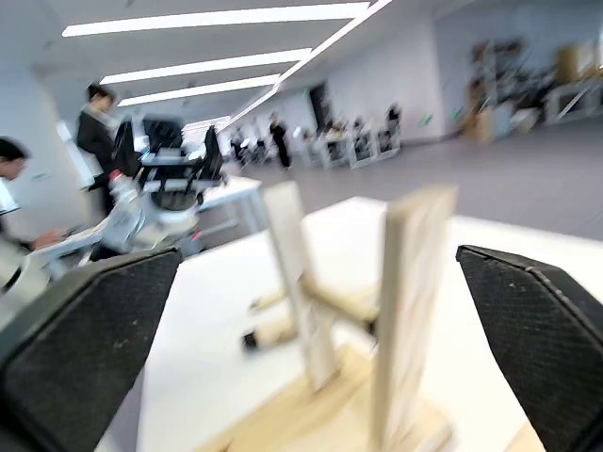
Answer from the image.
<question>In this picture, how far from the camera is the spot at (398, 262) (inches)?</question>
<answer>5.7 in</answer>
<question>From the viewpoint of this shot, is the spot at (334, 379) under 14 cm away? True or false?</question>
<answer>false</answer>
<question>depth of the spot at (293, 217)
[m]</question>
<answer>0.254 m</answer>
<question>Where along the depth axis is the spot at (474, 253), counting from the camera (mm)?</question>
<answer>89 mm</answer>
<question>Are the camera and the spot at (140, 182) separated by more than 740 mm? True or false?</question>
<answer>false</answer>
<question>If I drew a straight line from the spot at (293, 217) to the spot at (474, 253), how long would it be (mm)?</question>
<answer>180 mm</answer>
